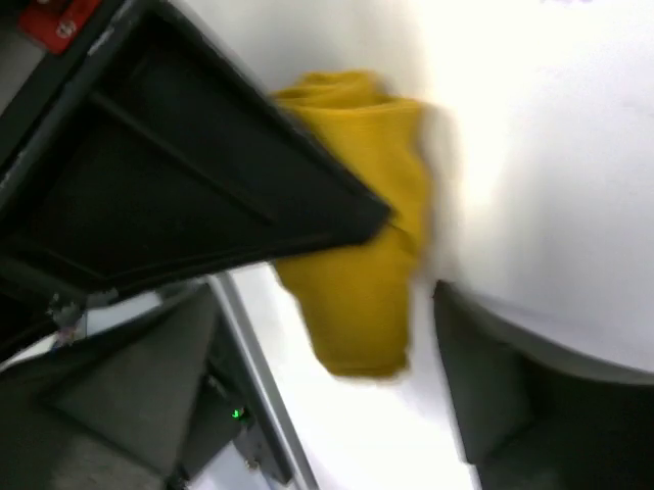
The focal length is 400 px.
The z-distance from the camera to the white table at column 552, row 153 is 10.3 cm.
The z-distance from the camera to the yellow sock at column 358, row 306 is 12.0 cm.
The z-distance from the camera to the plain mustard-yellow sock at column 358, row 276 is 11.5 cm.
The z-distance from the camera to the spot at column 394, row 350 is 12.9 cm.
